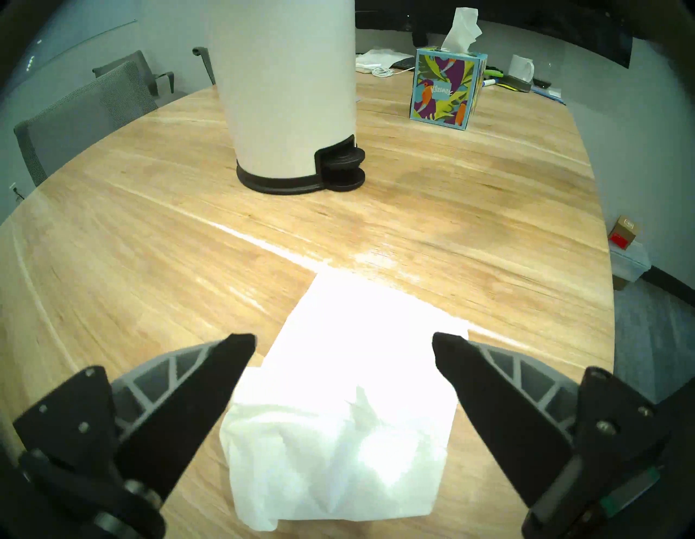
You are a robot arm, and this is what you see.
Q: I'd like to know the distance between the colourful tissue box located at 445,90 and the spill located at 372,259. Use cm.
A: 39.3 cm
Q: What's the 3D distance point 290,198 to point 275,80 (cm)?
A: 13.0 cm
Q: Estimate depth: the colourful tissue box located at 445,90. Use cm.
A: 43.8 cm
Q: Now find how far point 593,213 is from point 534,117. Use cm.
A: 40.5 cm
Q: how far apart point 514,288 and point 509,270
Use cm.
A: 2.2 cm
